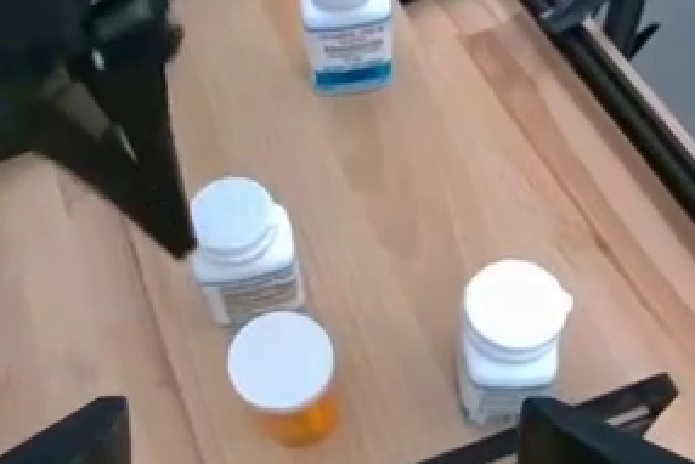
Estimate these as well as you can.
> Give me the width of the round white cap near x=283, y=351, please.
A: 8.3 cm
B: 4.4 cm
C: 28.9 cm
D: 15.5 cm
B
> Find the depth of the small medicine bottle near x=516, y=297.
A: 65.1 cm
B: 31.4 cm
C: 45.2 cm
B
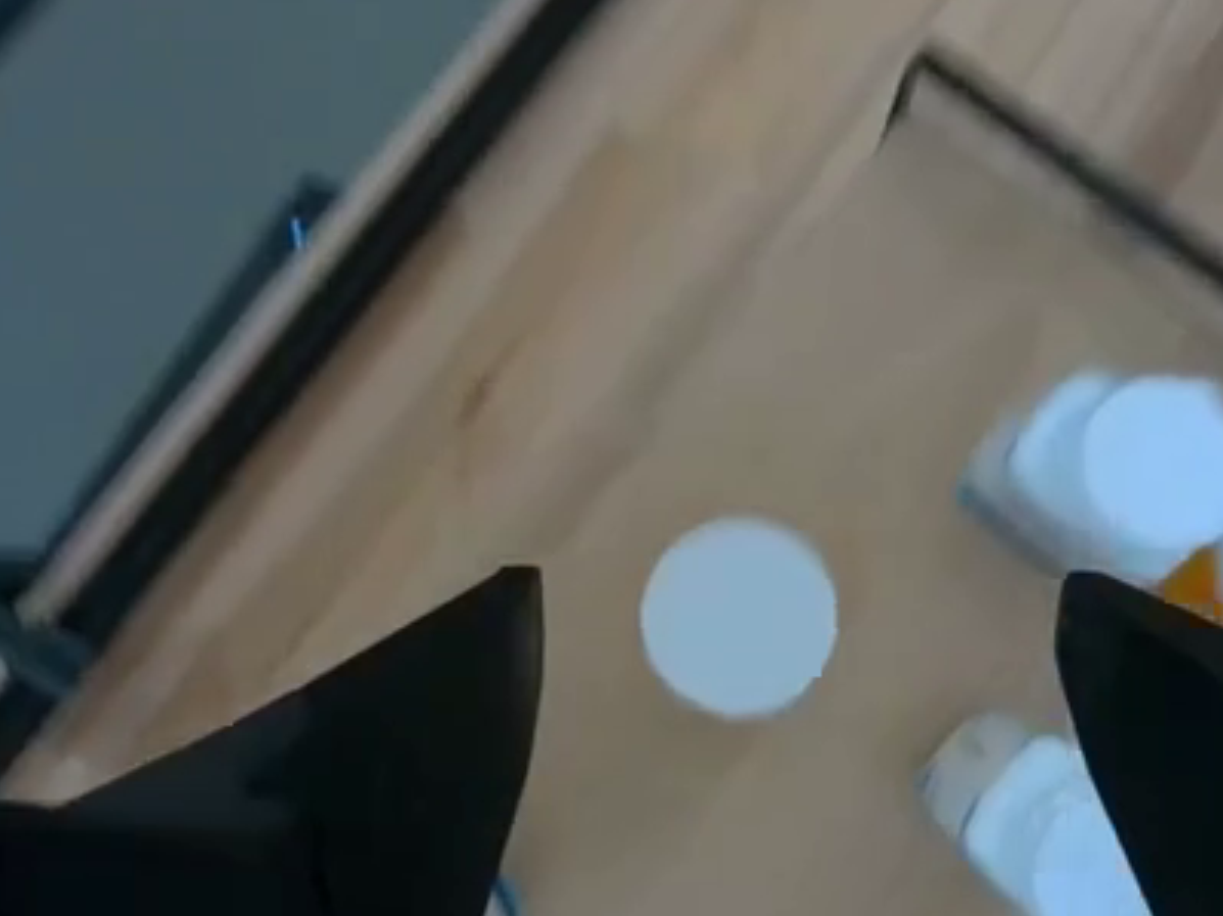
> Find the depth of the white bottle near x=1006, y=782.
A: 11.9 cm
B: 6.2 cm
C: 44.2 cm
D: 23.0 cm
D
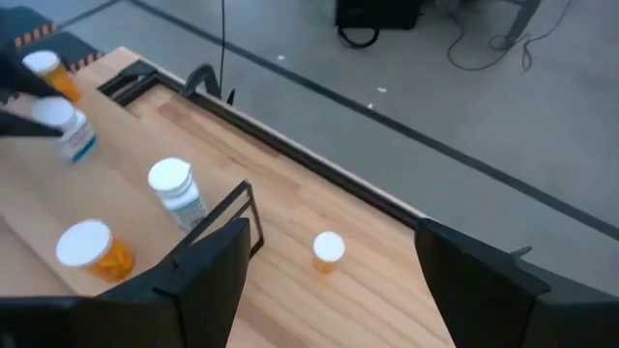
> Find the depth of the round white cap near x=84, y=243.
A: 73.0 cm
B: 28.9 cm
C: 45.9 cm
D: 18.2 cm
B
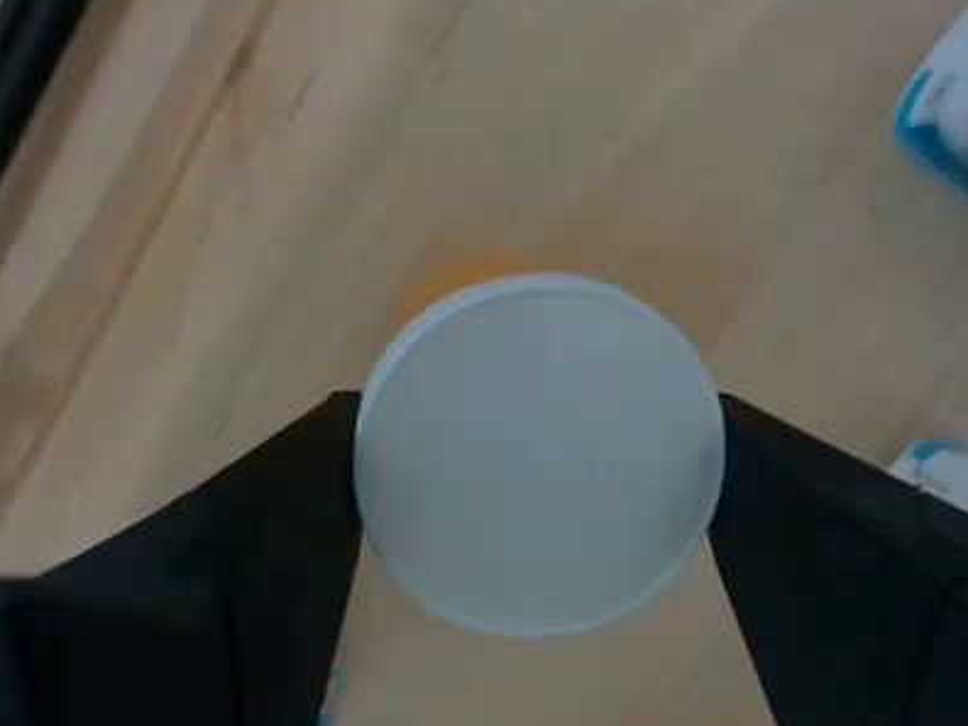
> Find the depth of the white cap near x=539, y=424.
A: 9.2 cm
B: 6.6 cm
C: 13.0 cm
A
